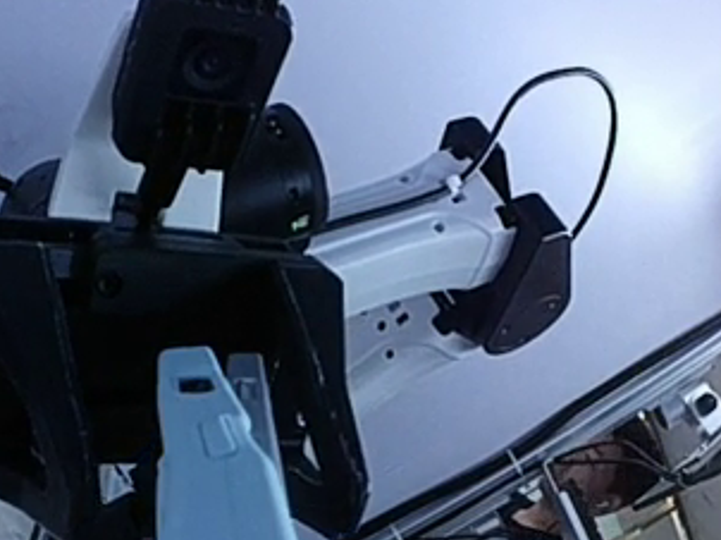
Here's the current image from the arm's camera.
Q1. If you measured from the camera, how much farther would the spot at pixel column 509, row 405 be than the spot at pixel column 137, row 326, in cm?
A1. Approximately 65 cm.

Q2. I'd like to know the distance between the spot at pixel column 509, row 405 and the spot at pixel column 170, row 156. Give it in cm.
A2. Approximately 71 cm.

Q3. For the spot at pixel column 693, row 103 and the spot at pixel column 170, row 156, whose distance to the camera is larger?
A3. The spot at pixel column 693, row 103.

Q4. Could you check if the spot at pixel column 46, row 44 is closer to the camera than 120 cm? Reply YES or NO.
A4. YES.

Q5. How far away from the viewer does the spot at pixel column 660, row 388 sit, in cm?
A5. Approximately 88 cm.

Q6. What is the depth value of the spot at pixel column 555, row 146, in cm?
A6. Approximately 82 cm.

